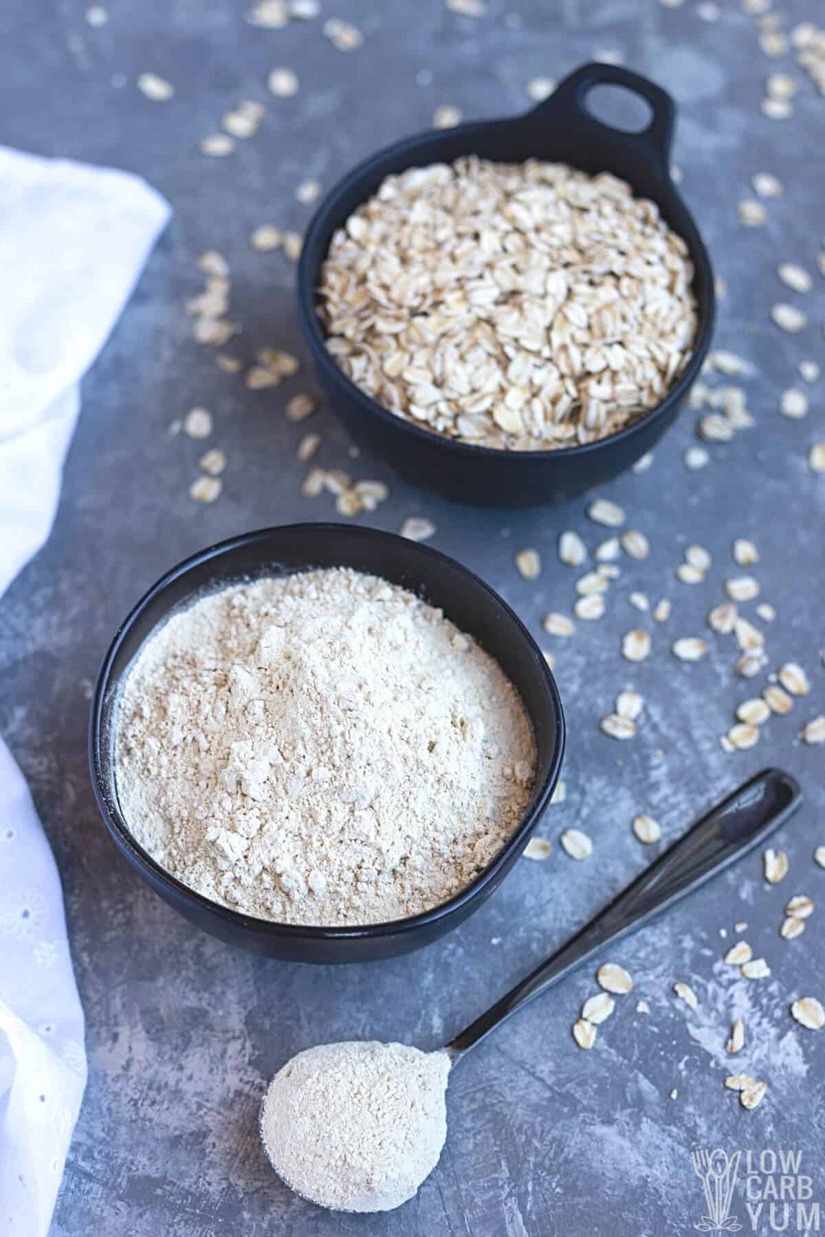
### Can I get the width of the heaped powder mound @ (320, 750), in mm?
108 millimeters

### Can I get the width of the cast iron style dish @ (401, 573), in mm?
126 millimeters

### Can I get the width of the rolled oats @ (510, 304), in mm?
110 millimeters

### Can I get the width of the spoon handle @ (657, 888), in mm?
12 millimeters

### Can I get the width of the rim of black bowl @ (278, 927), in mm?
120 millimeters

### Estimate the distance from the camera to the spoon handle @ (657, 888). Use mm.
534 millimeters

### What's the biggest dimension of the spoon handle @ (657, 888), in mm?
123 millimeters

